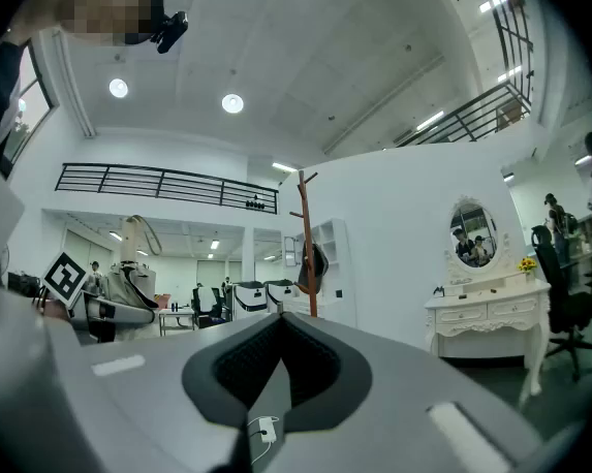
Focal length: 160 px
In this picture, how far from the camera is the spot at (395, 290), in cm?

Around 161.9 centimeters.

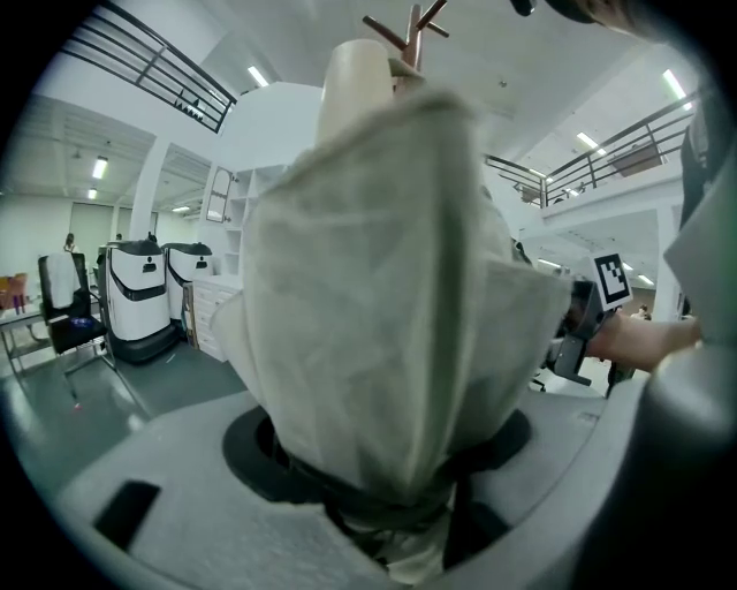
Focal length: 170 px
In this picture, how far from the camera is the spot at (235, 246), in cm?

Around 156.5 centimeters.

